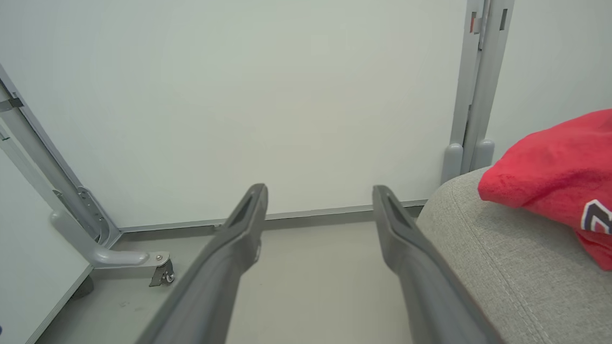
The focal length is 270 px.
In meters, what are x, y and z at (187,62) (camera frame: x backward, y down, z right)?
(-0.522, -0.217, -0.235)

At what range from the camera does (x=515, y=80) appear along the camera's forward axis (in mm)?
508

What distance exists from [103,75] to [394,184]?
0.695 meters

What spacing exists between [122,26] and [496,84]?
2.424 ft

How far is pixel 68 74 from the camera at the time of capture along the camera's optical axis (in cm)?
54.3

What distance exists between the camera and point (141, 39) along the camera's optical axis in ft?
1.637

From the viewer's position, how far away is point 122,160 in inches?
25.97

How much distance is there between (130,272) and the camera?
742mm

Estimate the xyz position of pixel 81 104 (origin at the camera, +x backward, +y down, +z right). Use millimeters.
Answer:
(-581, -151, -502)

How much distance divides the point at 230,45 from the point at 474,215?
0.488 metres

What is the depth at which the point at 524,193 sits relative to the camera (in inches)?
8.49

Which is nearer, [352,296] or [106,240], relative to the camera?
[352,296]

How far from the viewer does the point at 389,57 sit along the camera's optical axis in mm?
502

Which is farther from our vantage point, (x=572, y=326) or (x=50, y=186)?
(x=50, y=186)

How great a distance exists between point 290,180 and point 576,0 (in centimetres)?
65.7

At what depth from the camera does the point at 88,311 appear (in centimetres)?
65.8

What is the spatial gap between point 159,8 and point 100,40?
0.146 m

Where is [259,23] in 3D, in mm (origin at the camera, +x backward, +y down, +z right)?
(-478, -270, -85)

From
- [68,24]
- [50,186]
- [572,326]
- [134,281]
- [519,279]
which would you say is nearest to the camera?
[572,326]

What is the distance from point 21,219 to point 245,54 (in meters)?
0.579

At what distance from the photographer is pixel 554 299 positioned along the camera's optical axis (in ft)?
0.632

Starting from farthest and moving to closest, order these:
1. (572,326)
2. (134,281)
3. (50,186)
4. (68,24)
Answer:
(134,281) > (50,186) > (68,24) > (572,326)

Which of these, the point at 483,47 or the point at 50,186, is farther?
the point at 50,186
